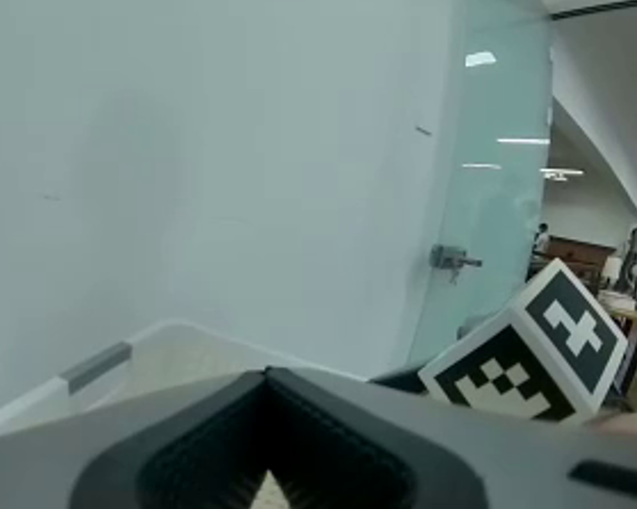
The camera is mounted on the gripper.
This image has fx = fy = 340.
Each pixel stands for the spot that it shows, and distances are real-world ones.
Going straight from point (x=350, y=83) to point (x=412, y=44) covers 12.7 inches.
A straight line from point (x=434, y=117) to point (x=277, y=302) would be 32.9 inches long.
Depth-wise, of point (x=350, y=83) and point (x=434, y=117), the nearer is point (x=350, y=83).
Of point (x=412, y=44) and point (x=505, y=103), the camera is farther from point (x=505, y=103).
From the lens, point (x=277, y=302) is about 37.6 inches away.
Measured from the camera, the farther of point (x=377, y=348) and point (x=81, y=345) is point (x=377, y=348).
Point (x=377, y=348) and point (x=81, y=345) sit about 37.8 inches from each other.
